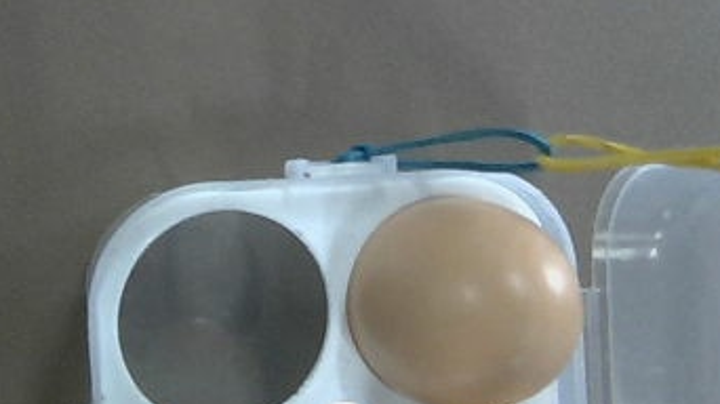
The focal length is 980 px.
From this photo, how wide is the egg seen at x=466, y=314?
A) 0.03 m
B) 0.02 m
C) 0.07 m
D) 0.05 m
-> D) 0.05 m
